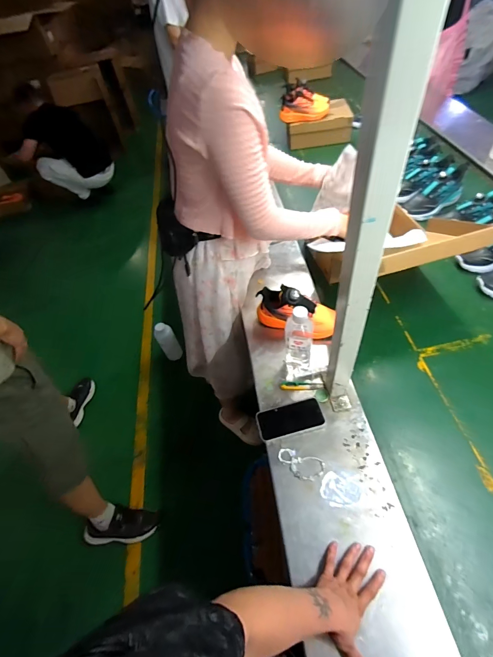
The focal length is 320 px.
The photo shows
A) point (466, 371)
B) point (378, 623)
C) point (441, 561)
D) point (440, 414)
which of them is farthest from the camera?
point (466, 371)

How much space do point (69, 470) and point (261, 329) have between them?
86.7cm

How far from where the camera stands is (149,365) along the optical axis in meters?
1.760

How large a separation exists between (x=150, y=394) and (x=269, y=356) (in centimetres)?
103.7

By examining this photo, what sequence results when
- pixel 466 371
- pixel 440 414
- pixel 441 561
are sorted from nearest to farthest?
pixel 441 561 < pixel 440 414 < pixel 466 371

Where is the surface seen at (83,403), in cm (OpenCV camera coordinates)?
(-80.3, 37.0, 158.3)

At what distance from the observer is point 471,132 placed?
1430mm

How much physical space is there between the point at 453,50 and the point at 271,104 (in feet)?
3.141

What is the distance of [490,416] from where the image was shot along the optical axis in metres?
0.772

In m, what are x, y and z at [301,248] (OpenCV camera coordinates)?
(0.184, -0.270, 1.079)

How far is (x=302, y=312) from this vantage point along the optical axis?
673mm

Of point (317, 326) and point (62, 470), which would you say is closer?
point (317, 326)

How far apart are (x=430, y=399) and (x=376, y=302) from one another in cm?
30.7

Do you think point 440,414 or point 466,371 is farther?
point 466,371

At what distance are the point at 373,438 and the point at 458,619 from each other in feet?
0.991

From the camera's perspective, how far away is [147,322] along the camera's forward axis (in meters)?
1.833

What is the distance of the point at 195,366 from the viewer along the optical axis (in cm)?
123.1

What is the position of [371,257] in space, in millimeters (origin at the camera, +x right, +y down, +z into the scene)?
(167, -95, 429)

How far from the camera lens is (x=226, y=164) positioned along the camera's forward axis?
2.145ft

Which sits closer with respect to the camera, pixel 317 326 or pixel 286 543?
pixel 286 543

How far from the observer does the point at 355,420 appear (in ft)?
2.371

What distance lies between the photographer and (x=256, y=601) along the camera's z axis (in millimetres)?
366

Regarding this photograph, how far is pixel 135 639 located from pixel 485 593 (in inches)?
25.14
